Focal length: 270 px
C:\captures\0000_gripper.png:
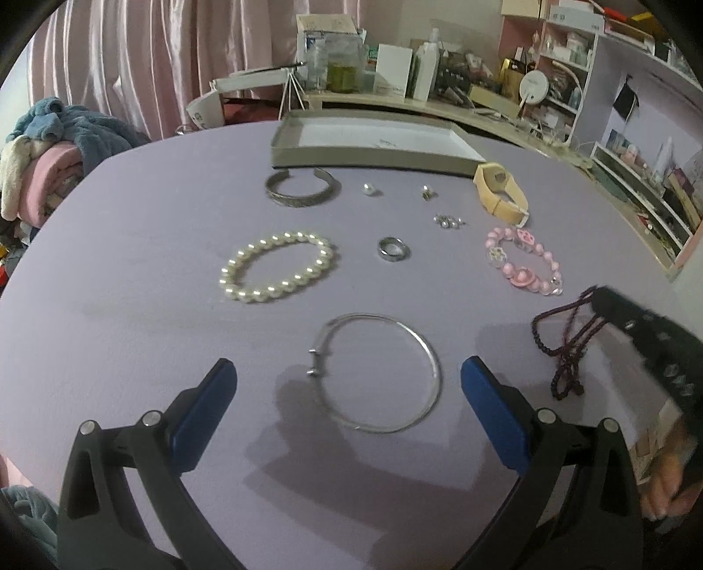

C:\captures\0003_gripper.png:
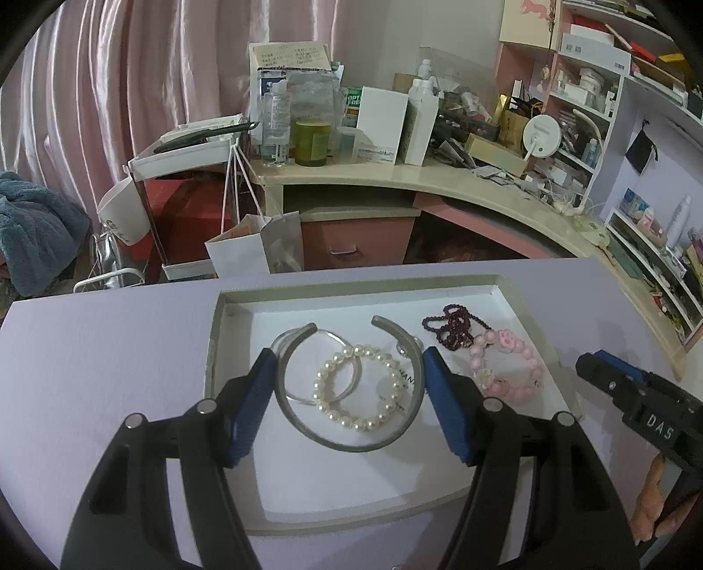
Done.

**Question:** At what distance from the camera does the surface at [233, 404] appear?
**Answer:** 2.7 inches.

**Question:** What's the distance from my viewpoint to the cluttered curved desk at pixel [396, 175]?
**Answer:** 22.7 inches.

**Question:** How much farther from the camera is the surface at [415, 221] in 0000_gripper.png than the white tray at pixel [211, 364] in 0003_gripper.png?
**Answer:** 2.3 inches.

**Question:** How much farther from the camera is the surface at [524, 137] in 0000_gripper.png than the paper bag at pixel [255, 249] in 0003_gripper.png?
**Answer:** 7.2 inches.

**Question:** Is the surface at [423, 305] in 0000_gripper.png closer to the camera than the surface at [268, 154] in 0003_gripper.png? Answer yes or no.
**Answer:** Yes.

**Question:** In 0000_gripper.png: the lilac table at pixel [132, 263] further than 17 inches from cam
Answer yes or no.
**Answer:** No.

